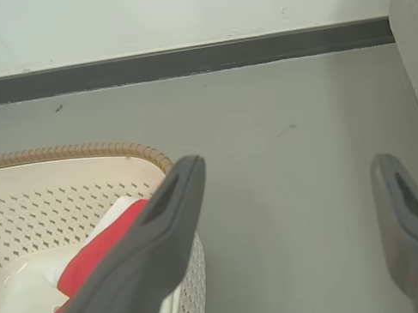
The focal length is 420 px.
The depth of point [354, 184] is 46 cm.
Going straight from point [134, 19] to point [152, 274] covers 55 cm.
The image puts point [152, 274] at a depth of 8 cm.
The scene depth at point [68, 140] is 64 cm.
Between point [358, 286] and point [134, 19], the object deeper in the scene is point [134, 19].
Checking point [87, 116] against point [332, 21], the one with less depth is point [332, 21].
In the real scene, point [358, 286] and point [332, 21] are separated by 36 cm, point to point.
In the real scene, point [87, 116] and point [354, 184] are separated by 40 cm, point to point.
